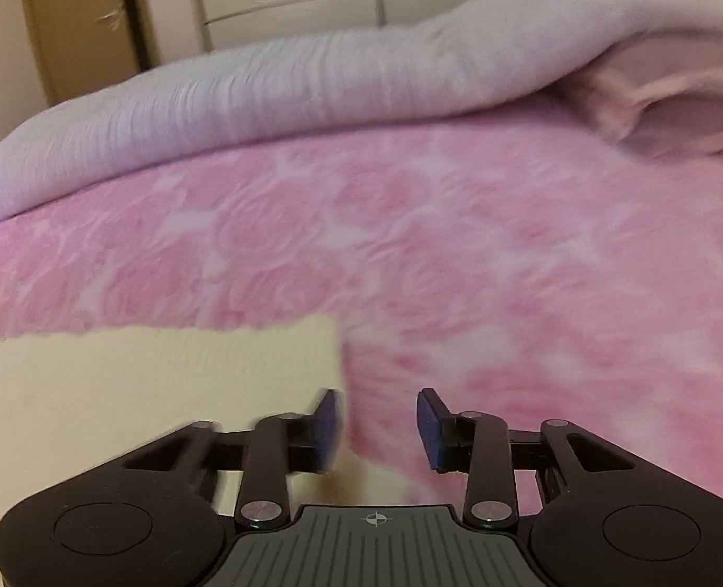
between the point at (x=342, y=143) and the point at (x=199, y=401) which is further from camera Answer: the point at (x=342, y=143)
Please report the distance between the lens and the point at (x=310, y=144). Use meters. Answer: 0.478 m
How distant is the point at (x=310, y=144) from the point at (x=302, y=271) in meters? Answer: 0.260 m
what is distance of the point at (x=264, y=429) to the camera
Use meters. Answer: 0.089 m
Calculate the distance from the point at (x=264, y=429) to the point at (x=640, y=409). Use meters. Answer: 0.190 m
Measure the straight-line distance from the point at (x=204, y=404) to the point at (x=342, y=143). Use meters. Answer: 0.370 m
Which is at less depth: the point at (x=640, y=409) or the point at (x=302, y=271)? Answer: the point at (x=640, y=409)
